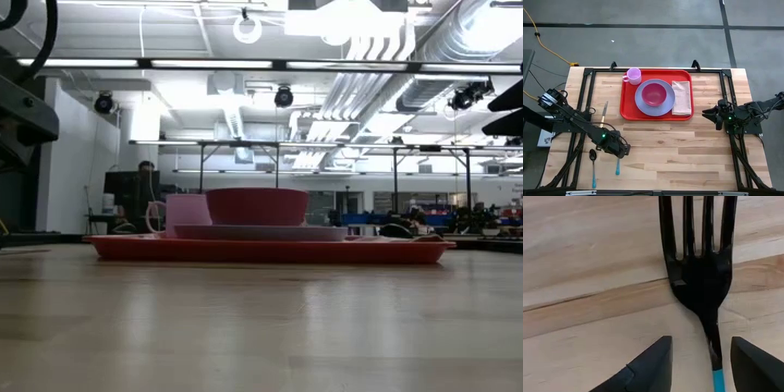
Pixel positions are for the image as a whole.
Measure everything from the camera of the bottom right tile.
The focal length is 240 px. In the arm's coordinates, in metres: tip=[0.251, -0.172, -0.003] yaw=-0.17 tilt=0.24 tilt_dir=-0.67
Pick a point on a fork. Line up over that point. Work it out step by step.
Fork: at (698, 268)
Going straight down, the gripper lands at: (701, 342)
Offset right in the image: about -0.003 m
Offset up in the image: about 0.037 m
Image right, in the arm's axes = (cos(yaw), sin(yaw)) = (cos(-0.17), sin(-0.17)) = (0.986, -0.169)
Image up, in the arm's axes = (-sin(yaw), cos(yaw)) = (0.169, 0.986)
Move = offset right * image right + offset up * image up = -0.003 * (0.986, -0.169) + 0.037 * (0.169, 0.986) = (0.003, 0.037) m
New position = tip + move = (0.251, -0.172) + (0.003, 0.037) = (0.254, -0.135) m
Length of the move = sqrt(0.003^2 + 0.037^2) = 0.037 m
Lined up before moving (within 0.02 m)? 0.037 >= 0.02, so no
